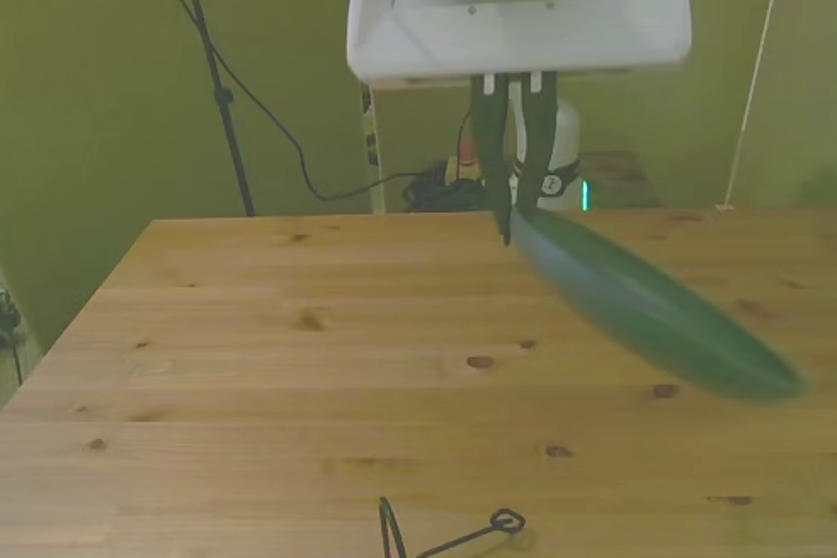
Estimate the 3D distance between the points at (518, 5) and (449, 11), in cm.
4.1
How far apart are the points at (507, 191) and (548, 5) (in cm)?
10.9
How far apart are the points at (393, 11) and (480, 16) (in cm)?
5.4
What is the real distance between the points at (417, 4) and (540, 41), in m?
0.078
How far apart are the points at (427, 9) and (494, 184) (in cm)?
11.2
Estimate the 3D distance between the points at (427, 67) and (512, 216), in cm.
11.6
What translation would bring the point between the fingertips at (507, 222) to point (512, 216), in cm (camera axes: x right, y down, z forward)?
0.2, -0.2, -1.2
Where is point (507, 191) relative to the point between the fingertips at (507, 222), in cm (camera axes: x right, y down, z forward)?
-0.1, -1.8, -1.2
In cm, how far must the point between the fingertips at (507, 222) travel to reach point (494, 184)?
2.6
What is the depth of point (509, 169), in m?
0.399
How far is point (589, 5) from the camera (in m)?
0.377
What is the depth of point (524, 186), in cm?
39.8
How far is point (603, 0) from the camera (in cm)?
37.6
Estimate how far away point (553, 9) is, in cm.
38.2
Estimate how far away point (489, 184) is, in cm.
40.2
